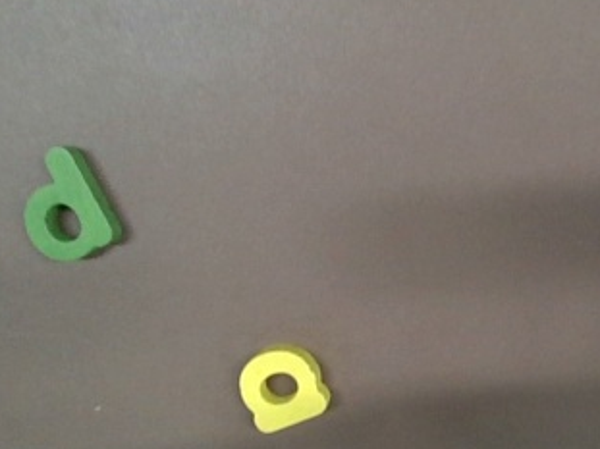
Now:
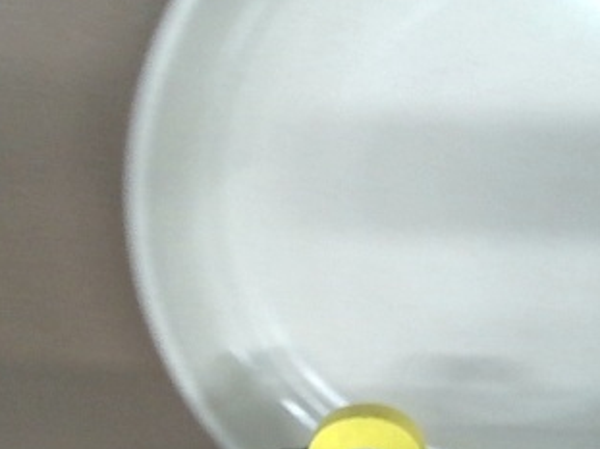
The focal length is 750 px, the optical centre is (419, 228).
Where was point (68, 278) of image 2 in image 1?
out of view
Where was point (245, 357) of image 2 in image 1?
out of view
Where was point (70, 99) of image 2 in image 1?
out of view
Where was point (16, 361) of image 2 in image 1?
out of view
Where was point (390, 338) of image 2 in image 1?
out of view
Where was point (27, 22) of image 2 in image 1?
out of view
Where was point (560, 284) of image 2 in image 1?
out of view
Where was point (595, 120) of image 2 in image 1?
out of view
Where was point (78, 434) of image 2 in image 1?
out of view
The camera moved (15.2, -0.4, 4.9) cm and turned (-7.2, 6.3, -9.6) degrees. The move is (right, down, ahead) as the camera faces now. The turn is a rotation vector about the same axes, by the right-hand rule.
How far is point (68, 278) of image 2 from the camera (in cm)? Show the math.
Match in image 1: out of view, so can't triangulate
Estimated depth ~ 19.7 cm
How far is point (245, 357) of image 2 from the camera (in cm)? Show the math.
Match in image 1: out of view, so can't triangulate
Estimated depth ~ 19.2 cm
